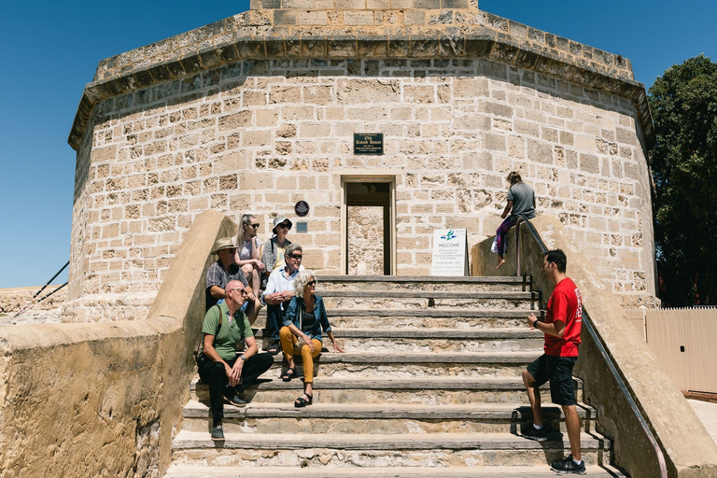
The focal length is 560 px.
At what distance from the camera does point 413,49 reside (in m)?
9.66

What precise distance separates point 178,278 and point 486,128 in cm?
639

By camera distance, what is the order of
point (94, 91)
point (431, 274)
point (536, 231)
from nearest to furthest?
point (536, 231)
point (431, 274)
point (94, 91)

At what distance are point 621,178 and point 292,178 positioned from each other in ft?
21.1

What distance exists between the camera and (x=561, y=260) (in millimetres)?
4531

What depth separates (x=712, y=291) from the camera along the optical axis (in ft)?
63.3

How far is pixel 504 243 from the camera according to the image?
7.69m

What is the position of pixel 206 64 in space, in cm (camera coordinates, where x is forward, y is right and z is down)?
(1006, -275, -315)

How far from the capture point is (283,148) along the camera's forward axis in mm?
9555

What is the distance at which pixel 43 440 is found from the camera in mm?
2662

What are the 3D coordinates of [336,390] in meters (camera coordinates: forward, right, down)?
(4.80, -0.19, 1.31)

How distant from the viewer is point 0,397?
7.74 ft

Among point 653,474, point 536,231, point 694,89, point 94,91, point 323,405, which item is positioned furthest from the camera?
point 694,89

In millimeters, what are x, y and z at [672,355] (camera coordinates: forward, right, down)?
(10000, 5651, 2091)

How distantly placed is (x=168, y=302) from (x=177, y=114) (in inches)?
258

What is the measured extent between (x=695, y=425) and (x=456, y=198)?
236 inches

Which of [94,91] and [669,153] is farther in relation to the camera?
[669,153]

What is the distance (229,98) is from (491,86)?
4.63m

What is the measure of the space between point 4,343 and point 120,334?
1.14 metres

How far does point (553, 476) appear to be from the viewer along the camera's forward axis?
13.1 ft

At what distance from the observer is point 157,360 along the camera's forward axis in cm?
407

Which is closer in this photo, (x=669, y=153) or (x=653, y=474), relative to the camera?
(x=653, y=474)
